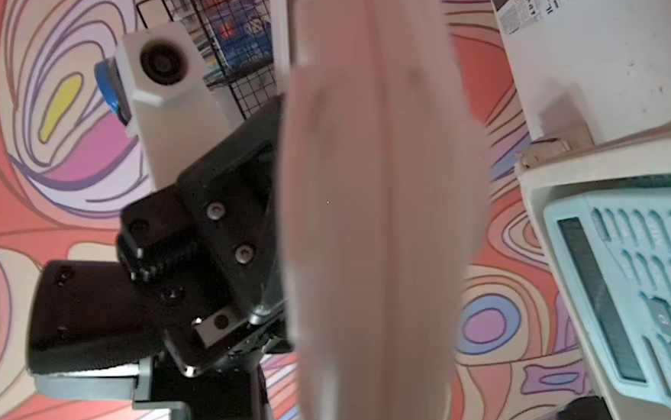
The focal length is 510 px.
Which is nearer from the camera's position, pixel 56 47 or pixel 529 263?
pixel 56 47

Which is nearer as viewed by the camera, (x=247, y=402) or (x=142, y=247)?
(x=142, y=247)

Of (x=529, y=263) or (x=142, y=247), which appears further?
(x=529, y=263)

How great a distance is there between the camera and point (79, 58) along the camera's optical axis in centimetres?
68.2

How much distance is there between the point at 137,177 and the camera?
2.414 feet

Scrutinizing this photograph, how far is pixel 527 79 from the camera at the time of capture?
0.63 metres

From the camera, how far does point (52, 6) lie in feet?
2.17

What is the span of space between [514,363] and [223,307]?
74.7 centimetres

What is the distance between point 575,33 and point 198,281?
0.41 metres

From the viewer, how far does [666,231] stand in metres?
0.21

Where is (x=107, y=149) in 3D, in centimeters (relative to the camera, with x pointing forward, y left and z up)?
(72.1, 30.7, 8.1)

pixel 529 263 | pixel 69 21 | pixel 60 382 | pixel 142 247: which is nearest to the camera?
pixel 142 247

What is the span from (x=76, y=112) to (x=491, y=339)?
697 millimetres

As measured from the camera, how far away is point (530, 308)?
83.8cm

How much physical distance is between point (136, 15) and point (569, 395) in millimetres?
875

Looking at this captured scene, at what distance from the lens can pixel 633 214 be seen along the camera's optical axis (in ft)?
0.76

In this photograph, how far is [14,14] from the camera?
2.167 feet

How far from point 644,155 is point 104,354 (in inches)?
10.43

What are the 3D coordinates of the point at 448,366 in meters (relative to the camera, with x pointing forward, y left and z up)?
(0.059, -0.013, -0.016)

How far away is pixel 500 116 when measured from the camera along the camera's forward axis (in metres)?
0.73

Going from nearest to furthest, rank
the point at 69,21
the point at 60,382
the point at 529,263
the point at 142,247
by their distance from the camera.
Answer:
the point at 142,247 → the point at 60,382 → the point at 69,21 → the point at 529,263

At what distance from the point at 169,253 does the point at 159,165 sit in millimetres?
52

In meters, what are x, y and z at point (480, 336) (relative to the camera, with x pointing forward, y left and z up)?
(0.849, -0.241, -0.189)
